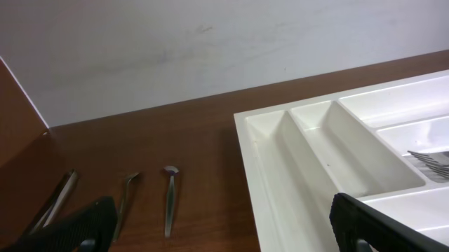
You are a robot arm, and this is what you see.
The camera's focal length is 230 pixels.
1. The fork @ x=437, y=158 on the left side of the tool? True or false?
false
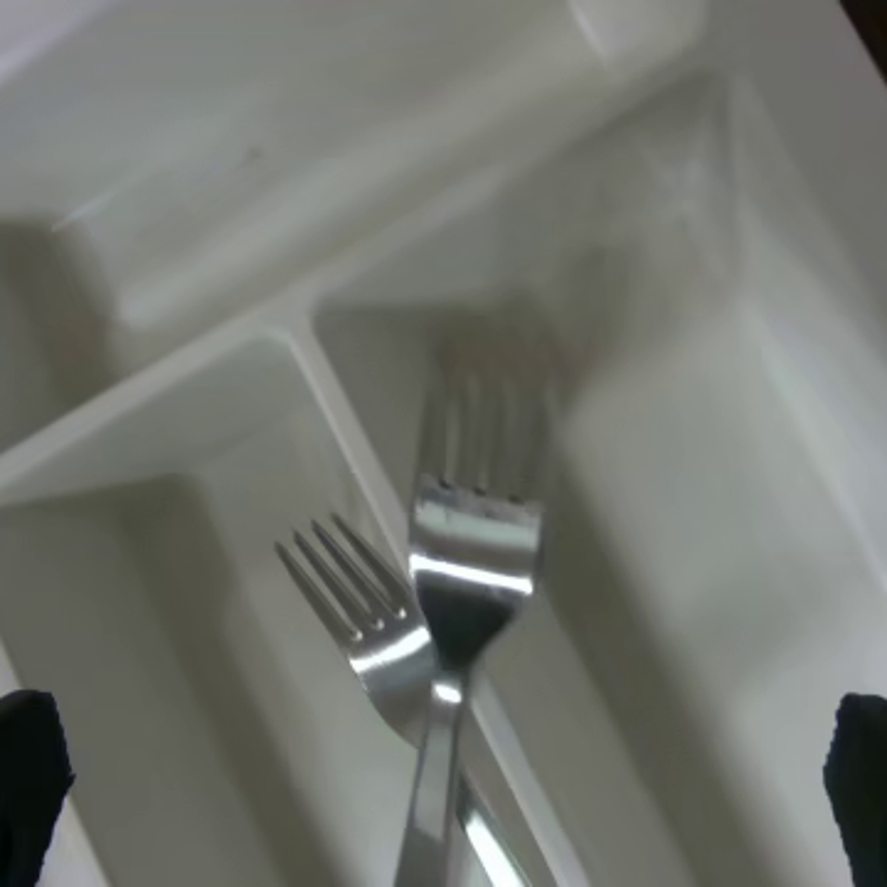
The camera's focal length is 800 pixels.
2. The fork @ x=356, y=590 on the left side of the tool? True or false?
true
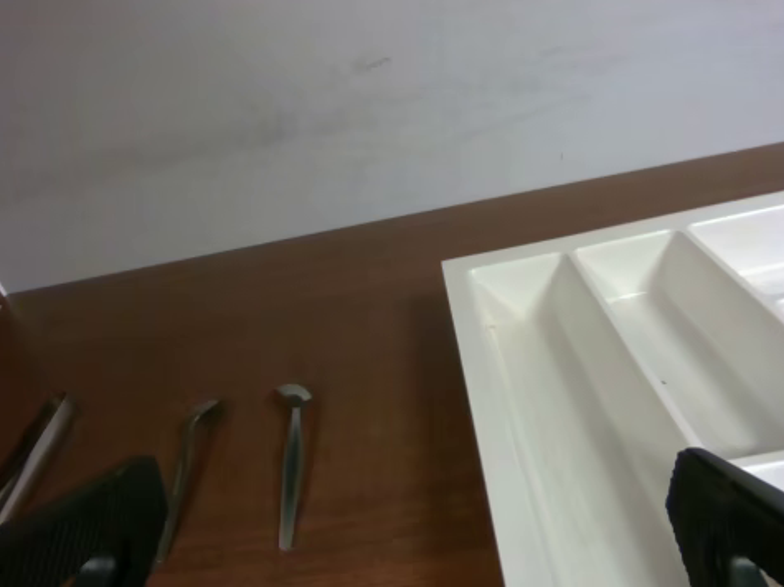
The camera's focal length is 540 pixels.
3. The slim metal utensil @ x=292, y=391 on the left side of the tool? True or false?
true
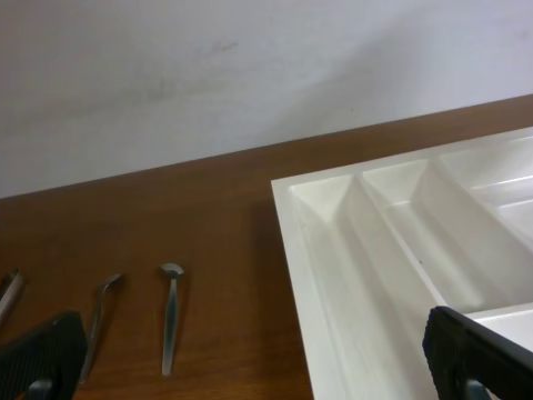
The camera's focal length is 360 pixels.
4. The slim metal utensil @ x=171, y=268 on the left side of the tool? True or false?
true
